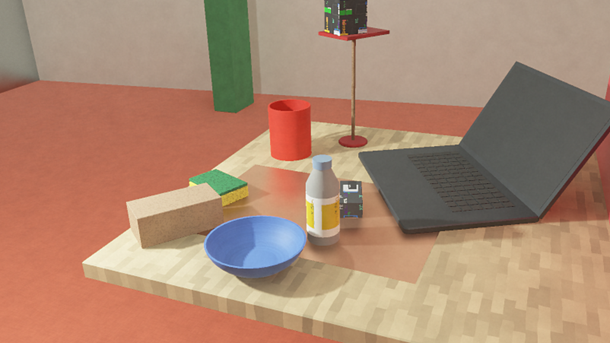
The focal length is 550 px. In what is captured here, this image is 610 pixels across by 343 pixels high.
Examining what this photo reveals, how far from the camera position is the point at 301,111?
1.148 m

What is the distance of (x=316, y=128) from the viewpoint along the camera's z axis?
137.4 centimetres

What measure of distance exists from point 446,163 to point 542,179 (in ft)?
0.716

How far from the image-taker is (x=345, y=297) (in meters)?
0.737

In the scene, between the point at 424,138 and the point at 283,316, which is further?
the point at 424,138

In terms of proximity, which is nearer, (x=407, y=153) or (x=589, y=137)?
(x=589, y=137)

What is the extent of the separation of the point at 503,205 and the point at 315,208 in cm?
34.2

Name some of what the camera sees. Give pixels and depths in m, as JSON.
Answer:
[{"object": "bottle", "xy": [322, 203], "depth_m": 0.830}, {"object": "box", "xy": [175, 214], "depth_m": 0.875}, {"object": "laptop", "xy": [497, 158], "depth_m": 1.069}, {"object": "bowl", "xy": [255, 246], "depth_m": 0.855}]

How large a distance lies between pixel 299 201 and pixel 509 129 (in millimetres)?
439

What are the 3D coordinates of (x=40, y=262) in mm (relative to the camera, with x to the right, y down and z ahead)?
(-981, 339, 2037)

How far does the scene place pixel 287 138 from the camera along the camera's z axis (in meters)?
1.163

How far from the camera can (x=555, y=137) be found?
3.110 ft

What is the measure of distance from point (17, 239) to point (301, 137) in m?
1.578

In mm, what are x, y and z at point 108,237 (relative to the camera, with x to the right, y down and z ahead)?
(-787, 265, 2194)

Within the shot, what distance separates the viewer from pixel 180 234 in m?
0.892

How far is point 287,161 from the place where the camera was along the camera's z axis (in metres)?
1.182

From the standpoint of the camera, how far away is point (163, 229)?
87.3 cm

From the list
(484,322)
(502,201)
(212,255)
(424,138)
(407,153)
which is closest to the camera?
(484,322)
